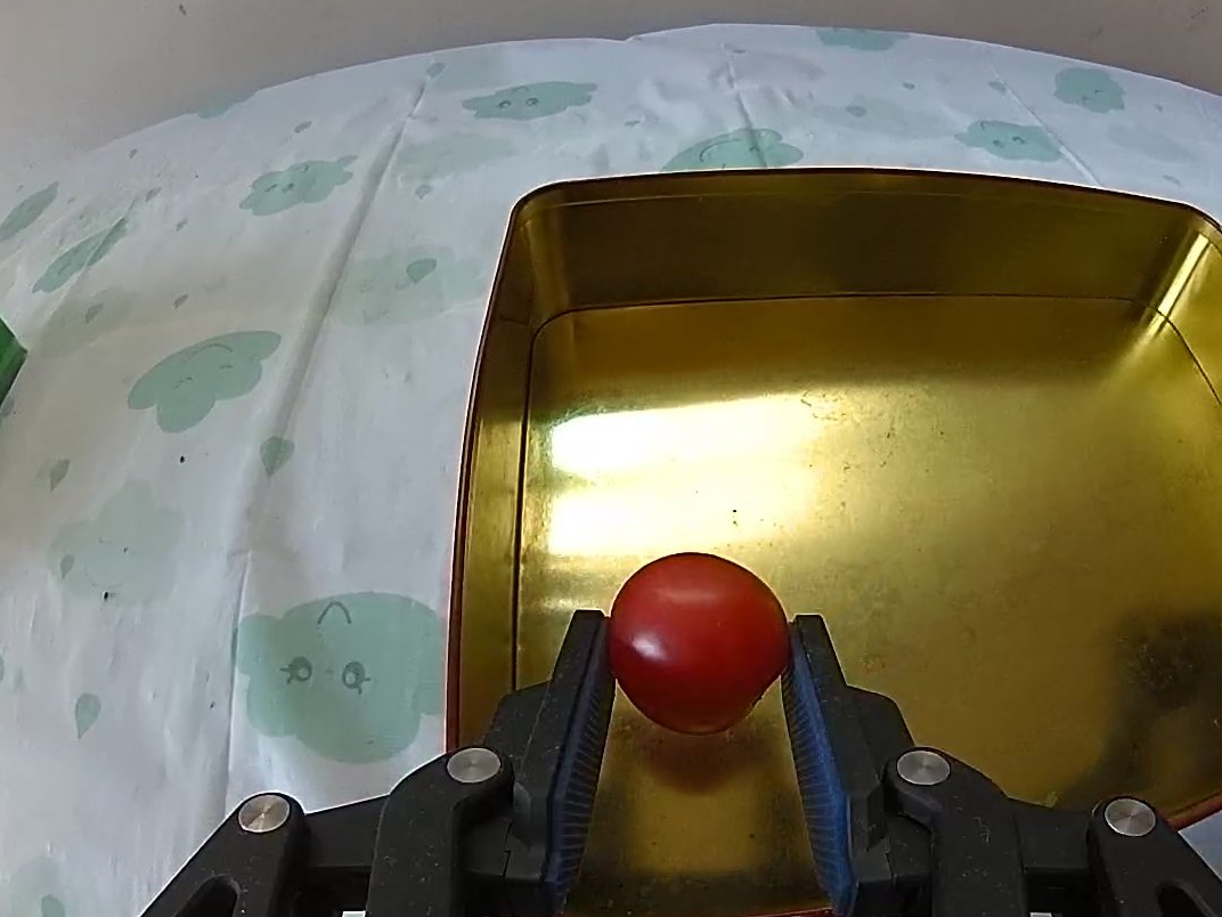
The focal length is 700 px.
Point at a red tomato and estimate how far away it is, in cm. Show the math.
Position in the image: (693, 627)
Edge pixels: (637, 706), (749, 571)
Size in pixels = sqrt((749 - 637)**2 + (706 - 571)**2) = 175 px
Actual size ~ 2.9 cm
Depth = focal length * actual size / size in pixels = 700 * 2.9 / 175 = 11.6 cm
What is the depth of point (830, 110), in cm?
31.3
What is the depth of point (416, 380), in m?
0.204
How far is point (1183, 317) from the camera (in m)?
0.213
